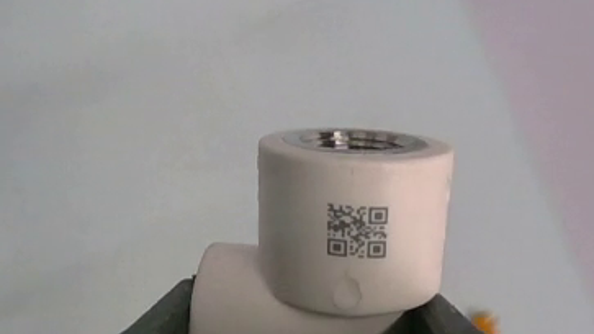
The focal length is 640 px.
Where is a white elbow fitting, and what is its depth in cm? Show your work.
Pixel: (295, 323)
Opposite edges: (204, 256), (440, 280)
Span in the image = √((440 - 204)² + (280 - 256)²) = 237 px
Physical span ≈ 4.7 cm
Depth = focal length · physical span / span in the image = 640 · 4.7 / 237 = 12.7 cm
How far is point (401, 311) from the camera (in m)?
0.123
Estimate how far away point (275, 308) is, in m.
0.120
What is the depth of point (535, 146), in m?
0.719
